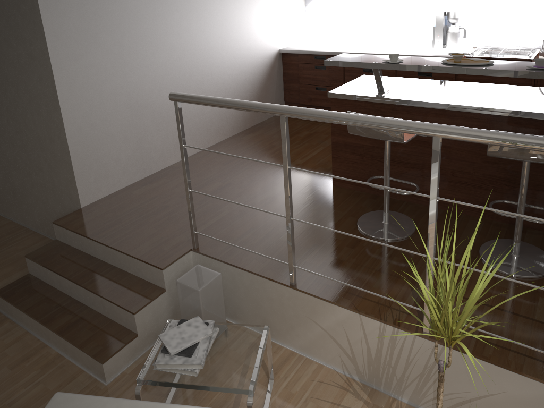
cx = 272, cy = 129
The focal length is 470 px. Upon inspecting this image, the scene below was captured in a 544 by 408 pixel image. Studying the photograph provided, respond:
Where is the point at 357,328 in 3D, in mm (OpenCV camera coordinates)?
(448, 1037, 2430)

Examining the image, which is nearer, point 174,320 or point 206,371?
point 206,371

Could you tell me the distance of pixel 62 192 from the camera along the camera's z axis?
12.5 feet

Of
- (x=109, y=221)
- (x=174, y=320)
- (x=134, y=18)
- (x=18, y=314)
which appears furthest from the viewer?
(x=134, y=18)

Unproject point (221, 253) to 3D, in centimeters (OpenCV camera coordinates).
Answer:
(-32, 79, 298)

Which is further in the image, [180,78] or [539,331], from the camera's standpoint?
[180,78]

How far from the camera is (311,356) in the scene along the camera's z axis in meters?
2.69

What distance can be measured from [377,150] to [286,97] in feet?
8.46

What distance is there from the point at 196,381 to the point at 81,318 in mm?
1183

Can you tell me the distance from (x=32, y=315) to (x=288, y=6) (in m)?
4.27

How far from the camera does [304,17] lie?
6127mm

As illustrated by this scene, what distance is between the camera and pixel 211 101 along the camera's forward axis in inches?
101

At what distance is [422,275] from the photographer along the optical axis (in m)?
2.64

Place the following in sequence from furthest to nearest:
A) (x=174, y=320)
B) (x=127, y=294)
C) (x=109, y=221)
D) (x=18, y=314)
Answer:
1. (x=109, y=221)
2. (x=18, y=314)
3. (x=127, y=294)
4. (x=174, y=320)

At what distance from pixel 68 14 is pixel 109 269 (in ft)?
6.08

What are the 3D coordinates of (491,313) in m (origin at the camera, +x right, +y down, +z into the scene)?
(1.10, 0.92, 2.33)

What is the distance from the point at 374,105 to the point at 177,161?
6.80ft

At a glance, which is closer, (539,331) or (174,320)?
(539,331)

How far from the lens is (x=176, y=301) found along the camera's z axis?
300 cm

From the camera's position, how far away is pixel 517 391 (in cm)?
202

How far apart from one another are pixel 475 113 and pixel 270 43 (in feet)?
9.90

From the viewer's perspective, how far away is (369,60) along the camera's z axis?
323 centimetres

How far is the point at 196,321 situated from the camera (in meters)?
2.33
